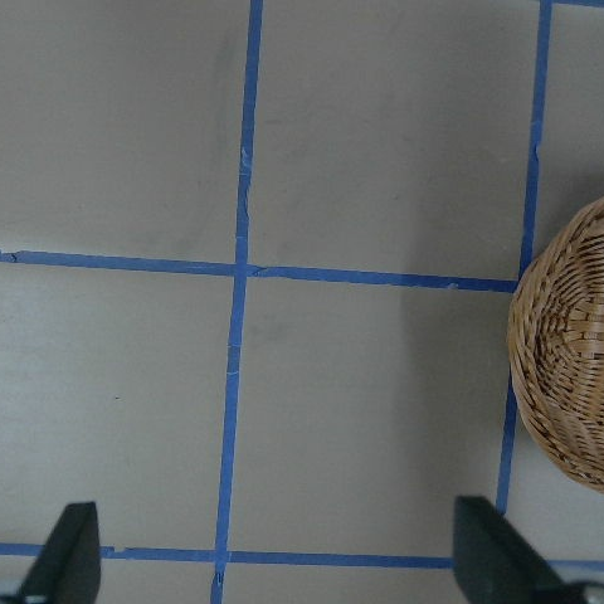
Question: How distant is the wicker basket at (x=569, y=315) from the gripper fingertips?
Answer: ~41.6 cm.

